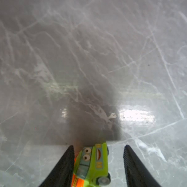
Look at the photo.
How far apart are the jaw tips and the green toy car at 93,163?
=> Approximately 10 millimeters.
